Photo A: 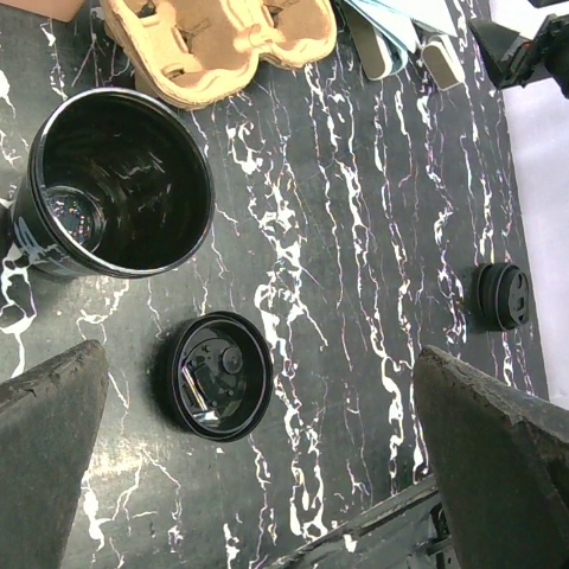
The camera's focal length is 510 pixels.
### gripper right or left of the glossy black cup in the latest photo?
right

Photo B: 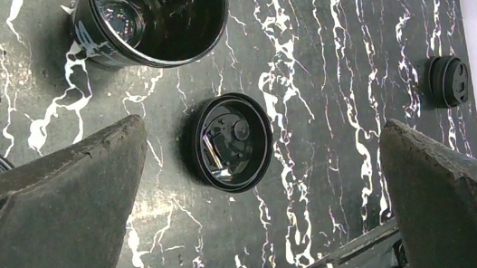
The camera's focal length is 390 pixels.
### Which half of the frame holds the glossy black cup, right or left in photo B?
left

